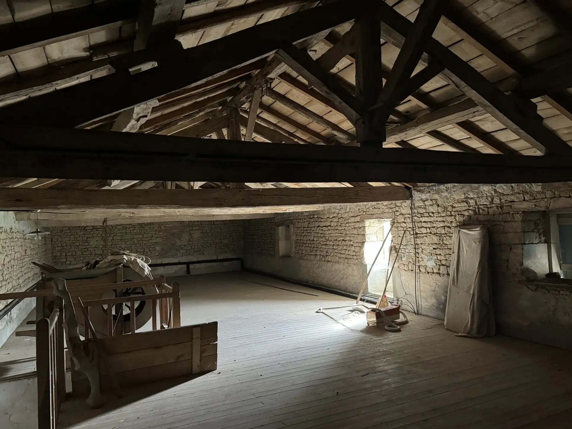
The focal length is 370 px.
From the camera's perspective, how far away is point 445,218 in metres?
5.65

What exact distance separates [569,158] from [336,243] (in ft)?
17.7

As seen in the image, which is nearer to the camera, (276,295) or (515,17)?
(515,17)

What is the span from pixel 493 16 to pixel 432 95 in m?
1.00

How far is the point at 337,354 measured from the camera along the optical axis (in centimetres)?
441

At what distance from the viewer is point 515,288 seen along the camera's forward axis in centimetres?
476

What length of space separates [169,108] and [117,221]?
564 centimetres

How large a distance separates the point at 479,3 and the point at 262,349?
4.19 meters

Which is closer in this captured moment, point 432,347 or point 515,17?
point 515,17

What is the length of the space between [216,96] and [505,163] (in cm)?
331

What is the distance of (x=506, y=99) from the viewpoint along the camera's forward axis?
9.34 feet

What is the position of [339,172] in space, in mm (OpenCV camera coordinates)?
(344, -269, 2371)

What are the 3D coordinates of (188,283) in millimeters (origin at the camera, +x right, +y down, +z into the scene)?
(-2728, 1941, 10287)

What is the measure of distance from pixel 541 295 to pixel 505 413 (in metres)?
2.10

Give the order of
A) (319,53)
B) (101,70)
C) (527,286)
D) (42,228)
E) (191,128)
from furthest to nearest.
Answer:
(42,228) → (191,128) → (527,286) → (319,53) → (101,70)

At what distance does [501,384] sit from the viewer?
3.48 metres

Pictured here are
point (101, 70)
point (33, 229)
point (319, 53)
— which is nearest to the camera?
point (101, 70)

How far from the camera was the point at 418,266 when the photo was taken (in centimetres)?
613

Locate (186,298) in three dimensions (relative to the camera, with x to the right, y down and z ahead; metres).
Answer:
(-2.20, 1.86, 8.13)

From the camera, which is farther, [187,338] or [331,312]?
[331,312]

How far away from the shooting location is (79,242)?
10943mm

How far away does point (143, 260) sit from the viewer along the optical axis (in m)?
5.89

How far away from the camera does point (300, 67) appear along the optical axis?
92.9 inches
